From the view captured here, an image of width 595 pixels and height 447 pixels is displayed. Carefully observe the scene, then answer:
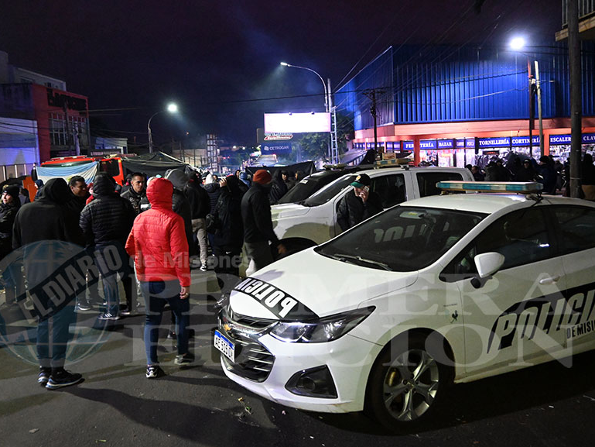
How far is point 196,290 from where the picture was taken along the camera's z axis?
27.4 ft

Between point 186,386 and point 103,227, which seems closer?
point 186,386

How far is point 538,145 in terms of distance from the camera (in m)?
38.3

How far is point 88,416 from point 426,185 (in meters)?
6.29

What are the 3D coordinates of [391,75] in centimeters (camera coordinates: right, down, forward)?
(758, -1186, 4237)

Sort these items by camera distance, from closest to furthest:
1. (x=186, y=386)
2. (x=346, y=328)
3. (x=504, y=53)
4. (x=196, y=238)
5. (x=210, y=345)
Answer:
(x=346, y=328)
(x=186, y=386)
(x=210, y=345)
(x=196, y=238)
(x=504, y=53)

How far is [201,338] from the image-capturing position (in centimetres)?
597

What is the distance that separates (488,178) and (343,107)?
172ft

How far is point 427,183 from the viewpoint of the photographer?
8.71 metres

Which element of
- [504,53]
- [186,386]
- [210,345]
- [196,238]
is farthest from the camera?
[504,53]

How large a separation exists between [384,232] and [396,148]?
38916 mm

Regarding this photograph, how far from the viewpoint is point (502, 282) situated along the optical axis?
3.94 metres

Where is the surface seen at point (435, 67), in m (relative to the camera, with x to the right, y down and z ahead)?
(10.76, -12.08, 41.06)

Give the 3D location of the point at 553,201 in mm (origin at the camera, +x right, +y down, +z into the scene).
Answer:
(2210, -187, 4571)

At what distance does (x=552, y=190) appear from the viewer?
48.9 feet

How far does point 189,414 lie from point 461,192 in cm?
421

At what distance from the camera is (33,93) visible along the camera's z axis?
145 ft

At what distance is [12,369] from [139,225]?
2.02 m

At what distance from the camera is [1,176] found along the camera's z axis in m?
35.6

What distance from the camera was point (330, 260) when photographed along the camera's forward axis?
448cm

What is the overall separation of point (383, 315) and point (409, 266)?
0.59 meters

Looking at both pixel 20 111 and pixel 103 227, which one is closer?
pixel 103 227

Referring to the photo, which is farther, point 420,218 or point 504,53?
point 504,53
